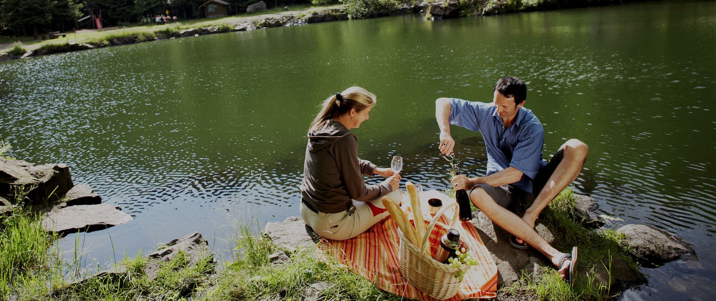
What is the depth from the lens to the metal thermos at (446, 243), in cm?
370.5
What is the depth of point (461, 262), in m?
3.537
